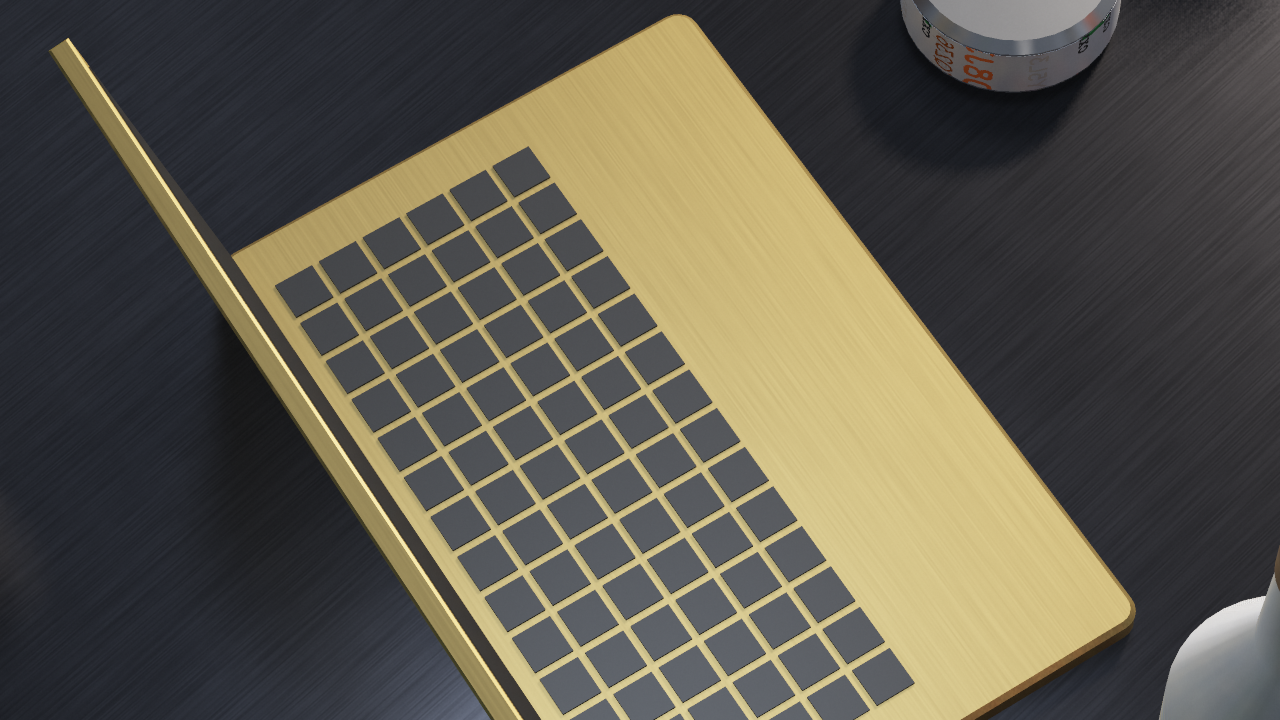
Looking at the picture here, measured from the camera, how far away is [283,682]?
1.472 m

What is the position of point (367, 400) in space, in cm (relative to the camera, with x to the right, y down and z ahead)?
(-10.0, 1.5, 150.9)

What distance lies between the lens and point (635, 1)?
5.257 ft

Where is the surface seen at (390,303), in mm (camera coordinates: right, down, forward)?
(-93, -21, 1528)

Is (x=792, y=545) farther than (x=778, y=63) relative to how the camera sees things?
No

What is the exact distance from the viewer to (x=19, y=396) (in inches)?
60.19

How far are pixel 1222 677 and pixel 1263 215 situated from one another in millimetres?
362

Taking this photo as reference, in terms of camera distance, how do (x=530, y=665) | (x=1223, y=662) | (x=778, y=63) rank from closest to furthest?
(x=1223, y=662) → (x=530, y=665) → (x=778, y=63)

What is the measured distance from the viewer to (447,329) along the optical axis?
152.2 centimetres

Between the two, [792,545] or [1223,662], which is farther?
[792,545]

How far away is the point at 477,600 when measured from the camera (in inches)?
57.92

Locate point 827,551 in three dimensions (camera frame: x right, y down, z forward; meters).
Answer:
(0.067, 0.069, 1.476)

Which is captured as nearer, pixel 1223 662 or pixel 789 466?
pixel 1223 662

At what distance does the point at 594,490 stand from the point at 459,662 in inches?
9.32

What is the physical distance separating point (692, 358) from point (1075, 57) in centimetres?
19.2

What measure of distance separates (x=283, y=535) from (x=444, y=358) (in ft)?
0.291

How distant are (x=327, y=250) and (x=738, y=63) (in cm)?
17.8

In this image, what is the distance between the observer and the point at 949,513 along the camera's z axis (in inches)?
58.34

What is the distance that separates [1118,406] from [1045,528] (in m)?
0.064

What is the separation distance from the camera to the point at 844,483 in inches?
58.61

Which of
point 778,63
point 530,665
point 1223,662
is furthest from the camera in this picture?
point 778,63

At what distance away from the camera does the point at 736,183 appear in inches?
60.98

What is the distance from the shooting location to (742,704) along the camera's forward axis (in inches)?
57.06
